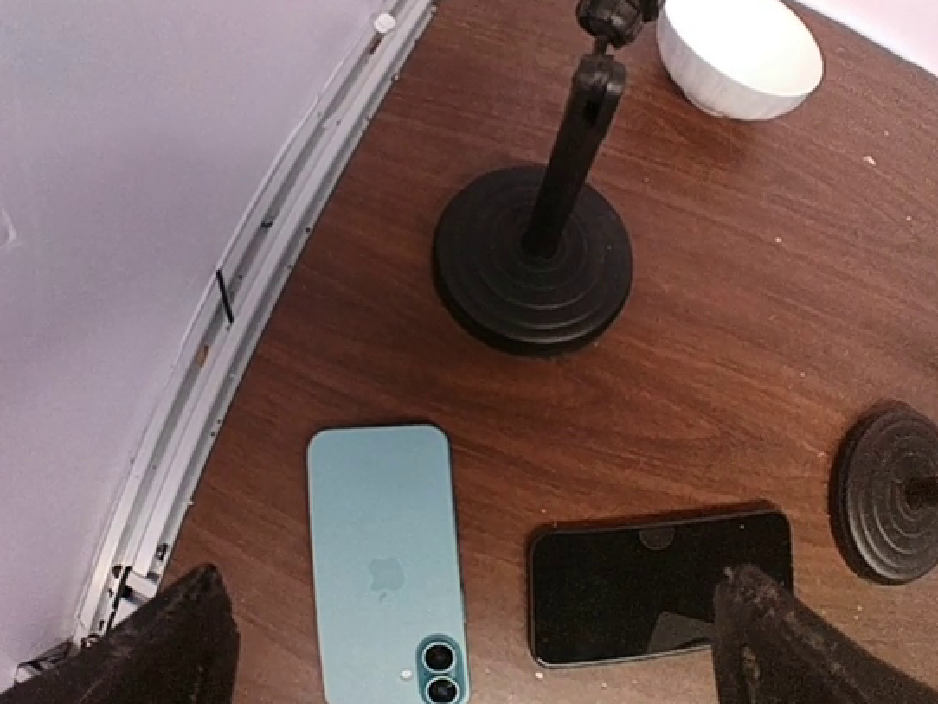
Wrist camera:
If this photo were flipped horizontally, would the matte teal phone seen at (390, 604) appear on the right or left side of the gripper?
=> Right.
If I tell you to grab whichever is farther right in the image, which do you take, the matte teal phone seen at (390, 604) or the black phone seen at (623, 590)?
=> The black phone.
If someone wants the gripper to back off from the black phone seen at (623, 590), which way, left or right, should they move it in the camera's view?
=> Left.
